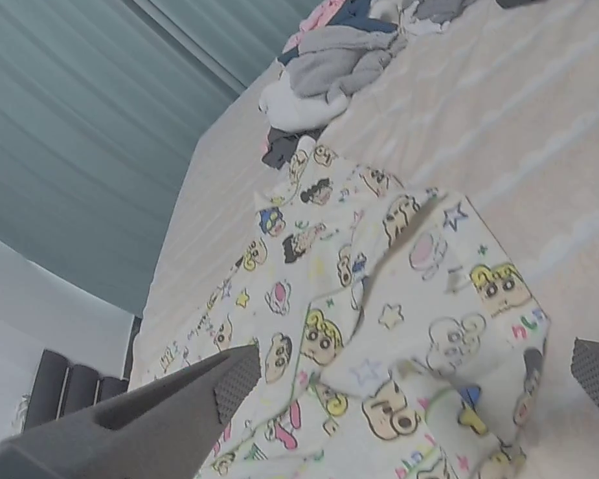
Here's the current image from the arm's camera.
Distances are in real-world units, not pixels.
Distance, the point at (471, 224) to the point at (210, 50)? Roughly 59.3 in.
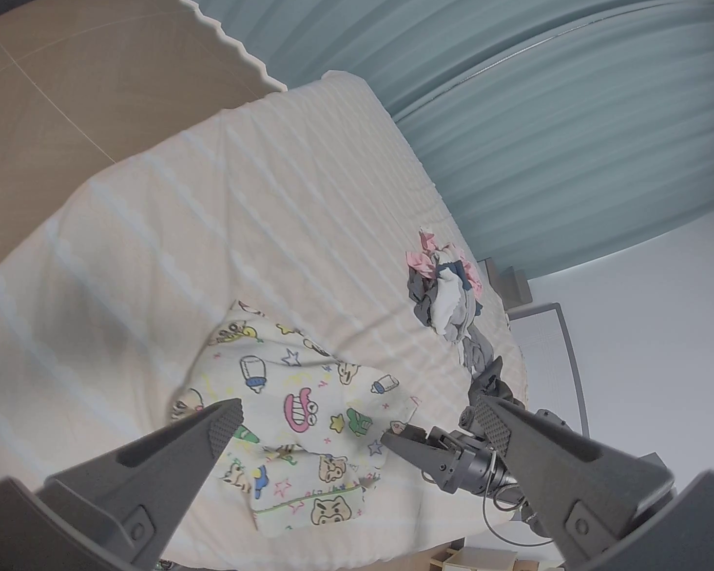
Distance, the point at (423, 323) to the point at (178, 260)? Roughly 22.7 in.
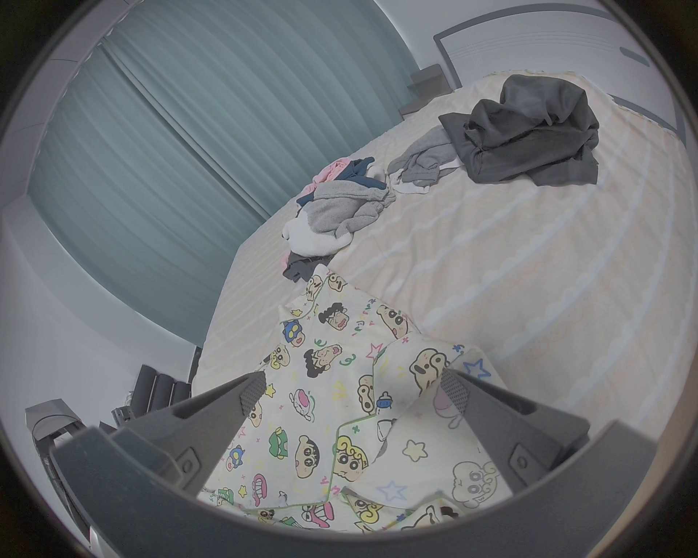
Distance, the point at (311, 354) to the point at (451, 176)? Roughly 17.7 in.
